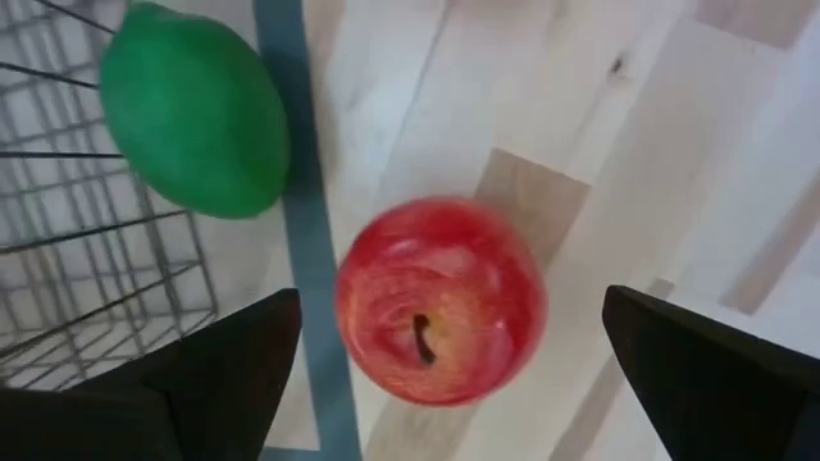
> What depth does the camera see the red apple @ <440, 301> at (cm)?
I'd estimate 13.6 cm.
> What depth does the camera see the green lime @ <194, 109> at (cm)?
I'd estimate 14.7 cm.
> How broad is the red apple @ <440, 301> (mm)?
Looks like 73 mm.
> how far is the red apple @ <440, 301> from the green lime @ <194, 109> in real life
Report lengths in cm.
roughly 11.0 cm
